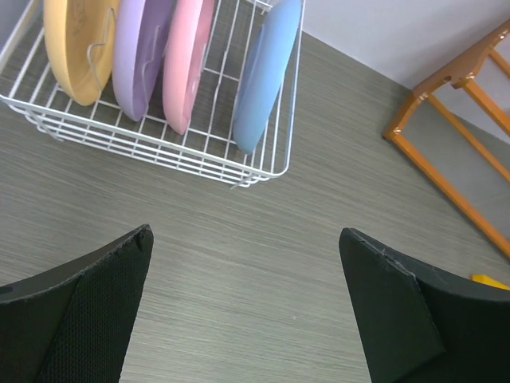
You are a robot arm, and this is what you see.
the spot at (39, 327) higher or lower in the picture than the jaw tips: lower
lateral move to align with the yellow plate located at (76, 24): left 175 mm
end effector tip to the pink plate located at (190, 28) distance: 227 mm
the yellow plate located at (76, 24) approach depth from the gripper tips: 250 mm
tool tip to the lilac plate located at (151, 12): 301 mm
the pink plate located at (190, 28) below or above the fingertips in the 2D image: above
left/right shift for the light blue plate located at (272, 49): right 22 mm
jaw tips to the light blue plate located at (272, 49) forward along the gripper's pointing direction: 229 mm
